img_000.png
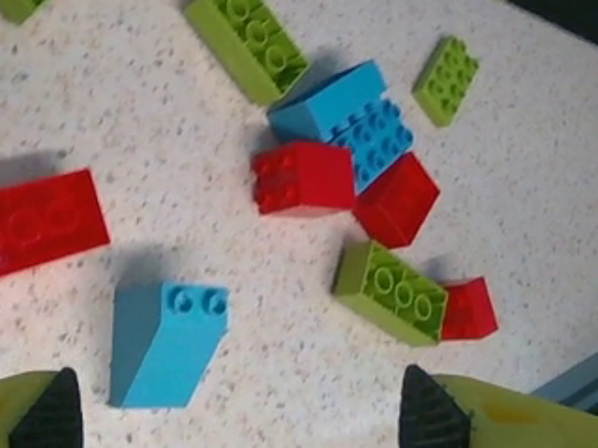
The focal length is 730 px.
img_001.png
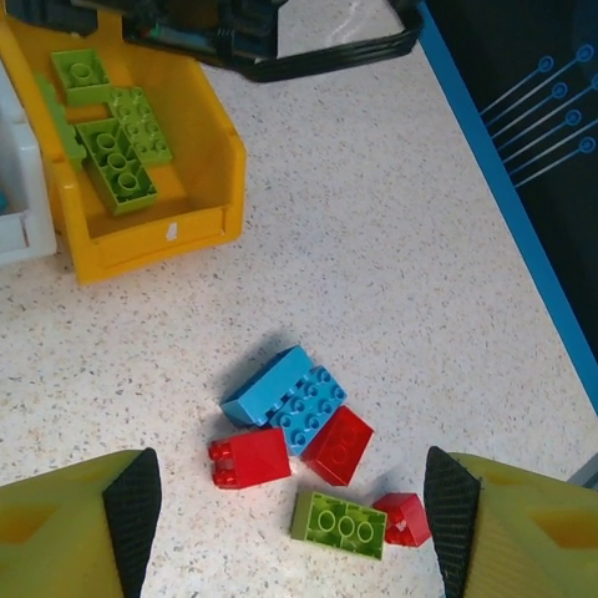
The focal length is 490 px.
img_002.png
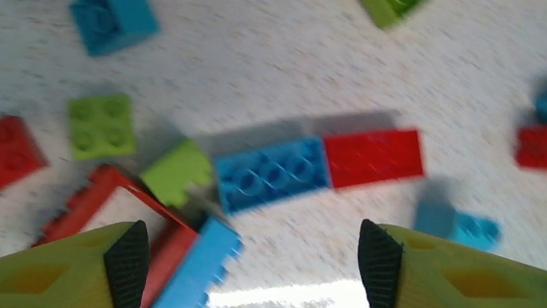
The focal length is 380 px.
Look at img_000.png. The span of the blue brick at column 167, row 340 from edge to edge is 43 mm.
